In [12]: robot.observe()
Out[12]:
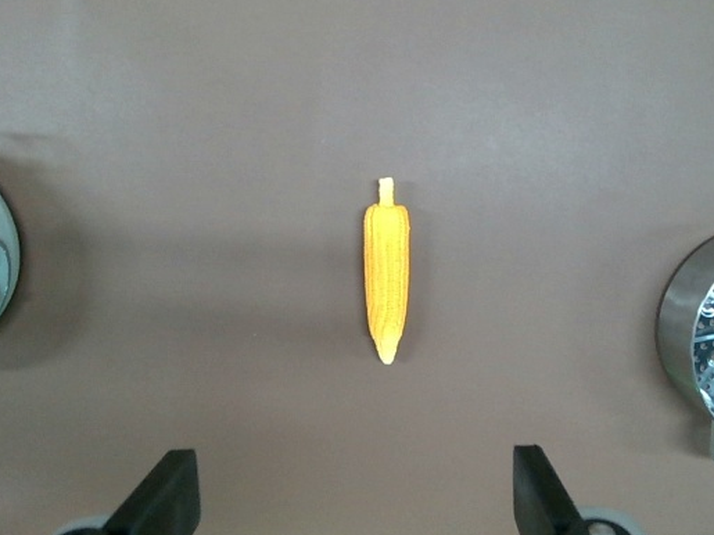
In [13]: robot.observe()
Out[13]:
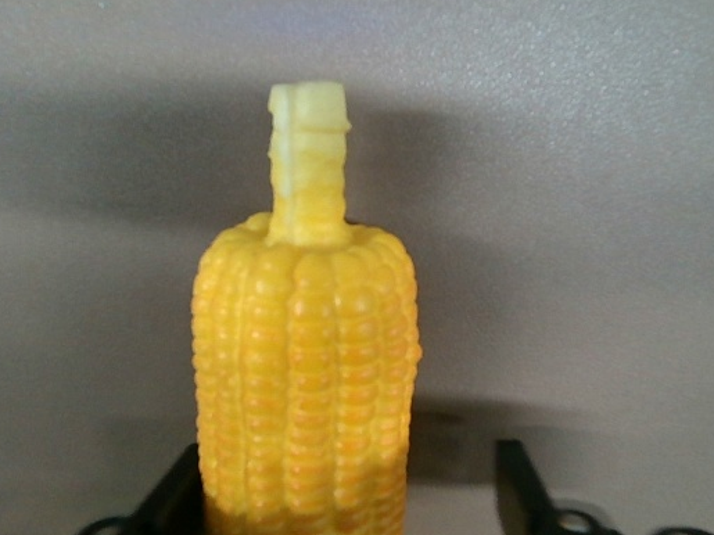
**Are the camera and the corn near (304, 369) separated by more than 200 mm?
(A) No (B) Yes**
A

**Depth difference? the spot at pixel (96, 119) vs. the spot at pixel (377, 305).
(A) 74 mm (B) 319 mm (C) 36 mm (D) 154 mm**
C

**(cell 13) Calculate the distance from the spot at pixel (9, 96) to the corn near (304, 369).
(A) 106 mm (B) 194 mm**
A

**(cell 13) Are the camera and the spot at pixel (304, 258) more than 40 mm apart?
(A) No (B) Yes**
B

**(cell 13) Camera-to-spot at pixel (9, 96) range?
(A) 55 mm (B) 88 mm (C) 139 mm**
C

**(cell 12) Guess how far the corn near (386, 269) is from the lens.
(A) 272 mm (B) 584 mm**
B

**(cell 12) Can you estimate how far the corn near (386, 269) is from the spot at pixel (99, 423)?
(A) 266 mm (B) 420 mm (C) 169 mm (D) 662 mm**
B

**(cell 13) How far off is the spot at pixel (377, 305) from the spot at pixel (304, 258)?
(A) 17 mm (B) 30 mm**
A

